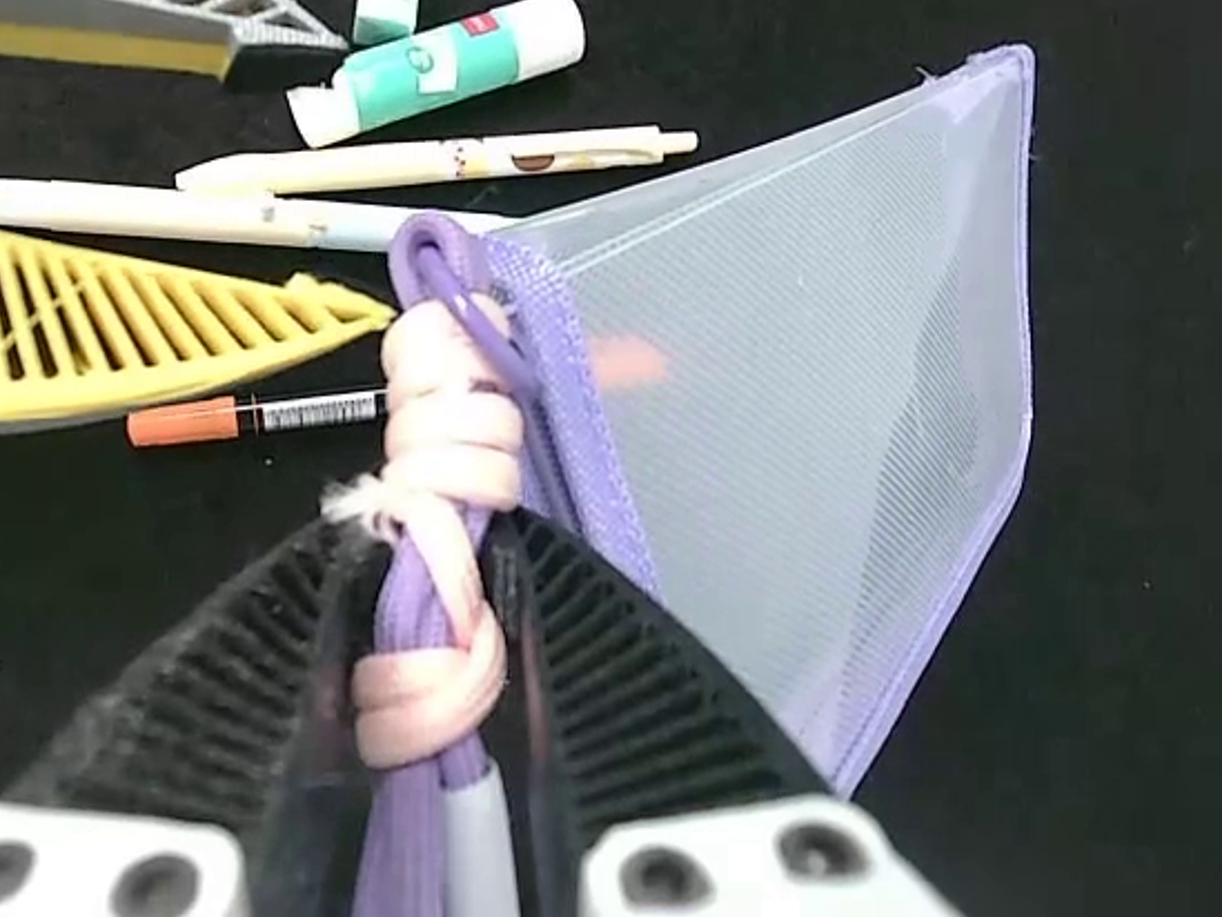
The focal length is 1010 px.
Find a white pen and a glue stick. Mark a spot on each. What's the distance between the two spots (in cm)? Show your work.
White pen: at (619, 148), depth ≈ 27.9 cm
Glue stick: at (397, 81), depth ≈ 26.2 cm
Gap across the image ≈ 6.1 cm
Depth gap = 27.9 - 26.2 = 1.7 cm
Total distance = √(gap across the image² + depth gap²) = √(6.1² + 1.7²) = 6.3 cm
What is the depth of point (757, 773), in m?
0.082
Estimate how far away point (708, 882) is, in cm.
6.9
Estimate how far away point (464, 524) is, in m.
0.110
